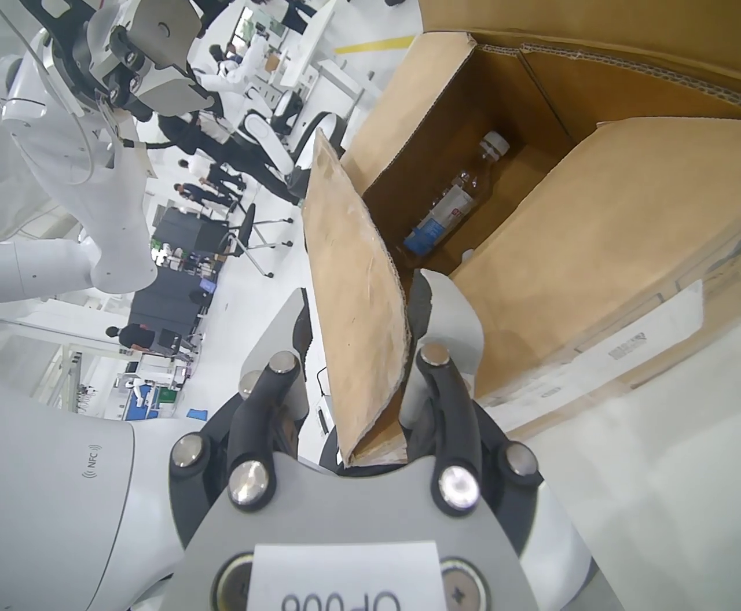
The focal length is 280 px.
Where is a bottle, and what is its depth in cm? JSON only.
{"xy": [472, 185], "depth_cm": 29.9}
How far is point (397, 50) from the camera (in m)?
1.902
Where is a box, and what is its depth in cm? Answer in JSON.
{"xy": [539, 73], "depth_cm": 15.9}
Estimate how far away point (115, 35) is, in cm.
13.9
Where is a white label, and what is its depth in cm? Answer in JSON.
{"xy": [384, 575], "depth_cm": 4.4}
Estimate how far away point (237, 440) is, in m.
0.064
